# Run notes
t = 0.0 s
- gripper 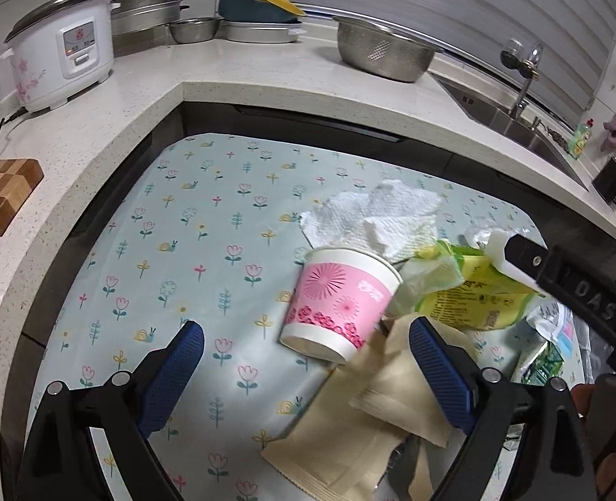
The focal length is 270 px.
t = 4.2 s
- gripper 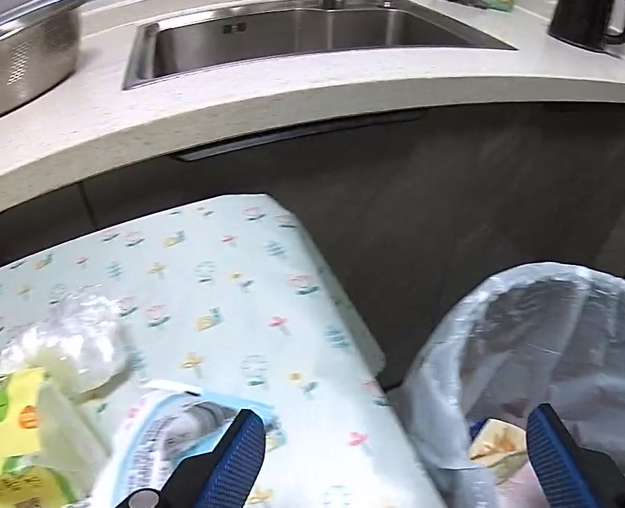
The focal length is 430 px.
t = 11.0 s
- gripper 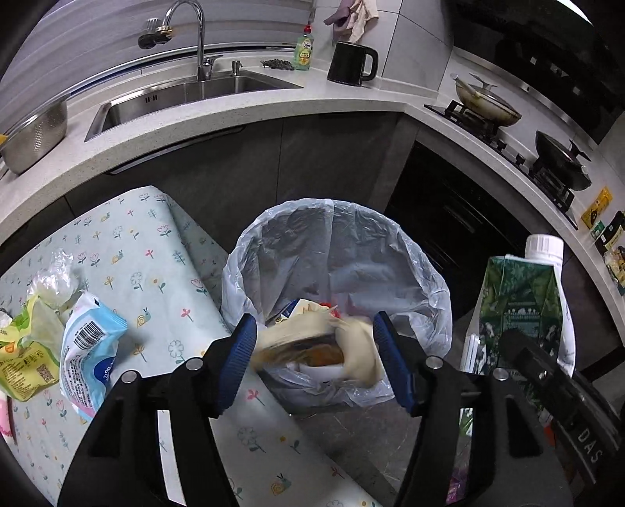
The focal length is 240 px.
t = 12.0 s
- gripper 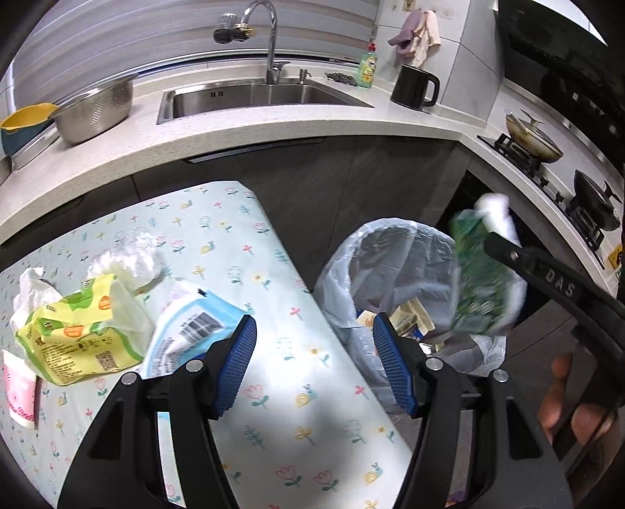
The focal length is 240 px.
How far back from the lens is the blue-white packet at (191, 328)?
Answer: 150 mm
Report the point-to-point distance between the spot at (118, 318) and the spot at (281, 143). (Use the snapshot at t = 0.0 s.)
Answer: 327 mm
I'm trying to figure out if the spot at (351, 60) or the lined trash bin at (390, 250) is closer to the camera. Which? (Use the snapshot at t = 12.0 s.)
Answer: the lined trash bin at (390, 250)
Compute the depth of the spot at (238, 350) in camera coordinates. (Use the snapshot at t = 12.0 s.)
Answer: 94 mm
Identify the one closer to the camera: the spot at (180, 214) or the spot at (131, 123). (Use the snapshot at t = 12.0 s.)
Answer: the spot at (180, 214)
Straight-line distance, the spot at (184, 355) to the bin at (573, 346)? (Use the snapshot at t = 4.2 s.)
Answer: 336 mm
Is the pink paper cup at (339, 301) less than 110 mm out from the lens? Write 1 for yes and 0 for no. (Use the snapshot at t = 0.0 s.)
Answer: 0
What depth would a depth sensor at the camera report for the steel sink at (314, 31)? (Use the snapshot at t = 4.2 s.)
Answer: 830 mm
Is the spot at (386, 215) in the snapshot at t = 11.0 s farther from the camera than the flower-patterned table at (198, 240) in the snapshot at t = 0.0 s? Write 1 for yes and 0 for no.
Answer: 1
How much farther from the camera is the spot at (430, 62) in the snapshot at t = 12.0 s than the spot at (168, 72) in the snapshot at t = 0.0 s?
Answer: 272 mm
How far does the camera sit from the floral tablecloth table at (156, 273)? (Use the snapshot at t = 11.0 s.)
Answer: 223 mm
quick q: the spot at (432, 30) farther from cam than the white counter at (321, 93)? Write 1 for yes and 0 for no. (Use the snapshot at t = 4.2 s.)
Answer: 1
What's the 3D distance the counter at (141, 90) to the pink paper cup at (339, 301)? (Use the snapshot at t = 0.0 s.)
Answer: 448 mm
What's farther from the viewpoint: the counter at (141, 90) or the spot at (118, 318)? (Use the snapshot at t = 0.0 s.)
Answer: the counter at (141, 90)
